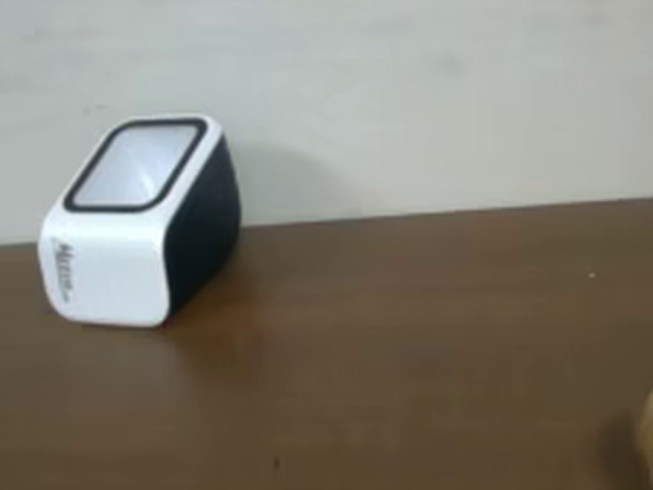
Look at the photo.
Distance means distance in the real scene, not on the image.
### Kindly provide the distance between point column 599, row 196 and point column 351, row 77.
Best guess: 17.8 centimetres.

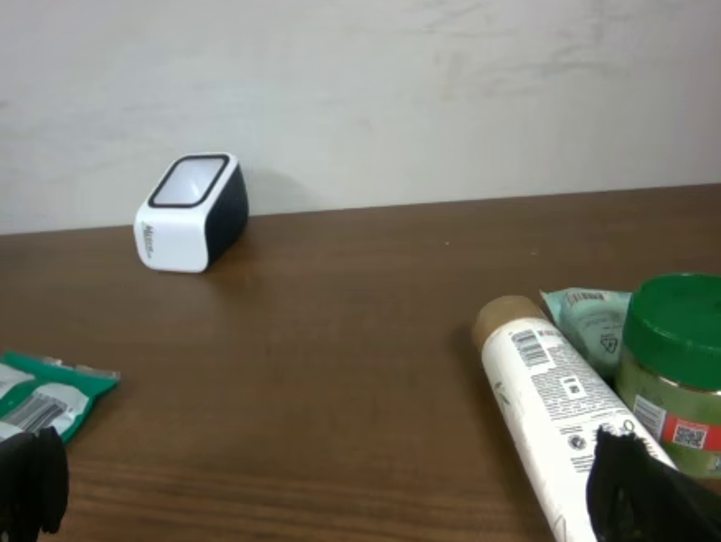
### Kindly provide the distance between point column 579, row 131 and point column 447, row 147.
Best guess: 13.5 centimetres.

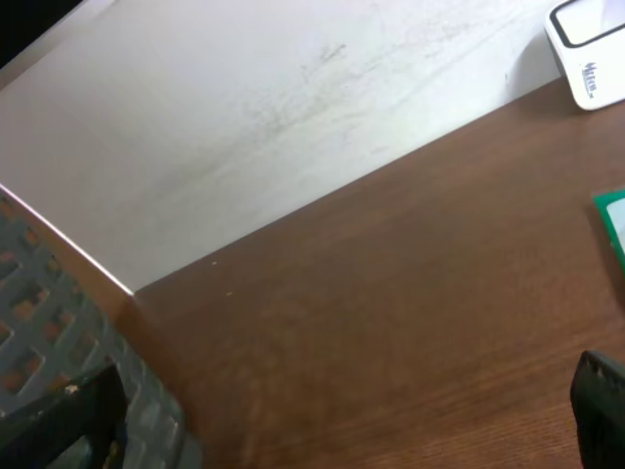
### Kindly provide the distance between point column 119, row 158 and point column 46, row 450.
Best guess: 64.0 centimetres.

